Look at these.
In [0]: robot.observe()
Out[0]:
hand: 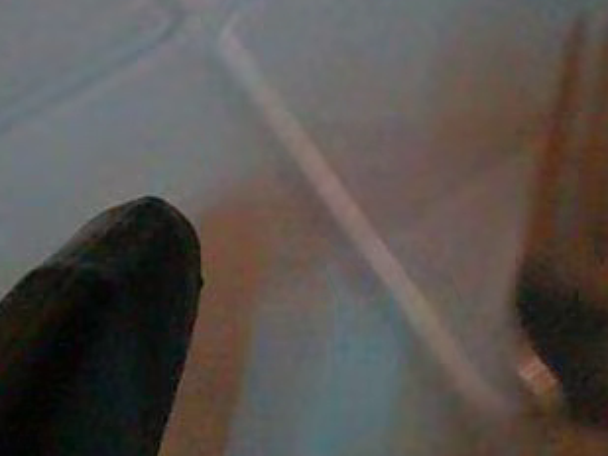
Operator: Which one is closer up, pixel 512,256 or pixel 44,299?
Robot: pixel 44,299
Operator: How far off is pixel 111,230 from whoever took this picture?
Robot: 92 millimetres
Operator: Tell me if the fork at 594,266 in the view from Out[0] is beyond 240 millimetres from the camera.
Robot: nope
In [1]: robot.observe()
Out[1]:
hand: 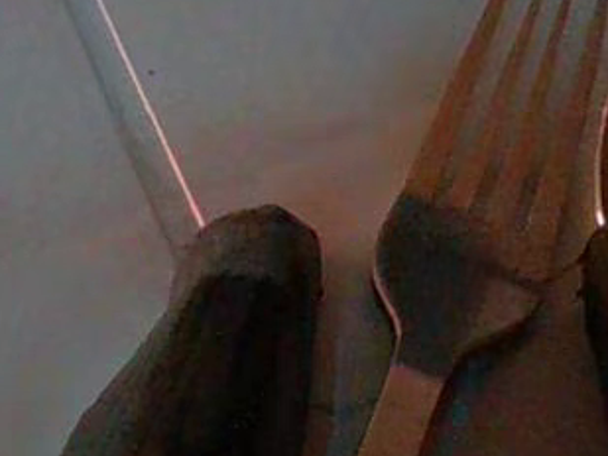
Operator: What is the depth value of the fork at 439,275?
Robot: 102 millimetres
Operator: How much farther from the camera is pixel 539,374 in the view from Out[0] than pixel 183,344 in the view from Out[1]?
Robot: 36 millimetres
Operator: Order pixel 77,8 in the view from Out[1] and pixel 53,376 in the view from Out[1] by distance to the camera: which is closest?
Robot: pixel 53,376 in the view from Out[1]
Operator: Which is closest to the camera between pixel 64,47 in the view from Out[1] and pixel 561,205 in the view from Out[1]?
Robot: pixel 561,205 in the view from Out[1]
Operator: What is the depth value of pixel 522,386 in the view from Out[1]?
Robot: 95 millimetres
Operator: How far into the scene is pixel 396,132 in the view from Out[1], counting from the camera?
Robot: 118 millimetres
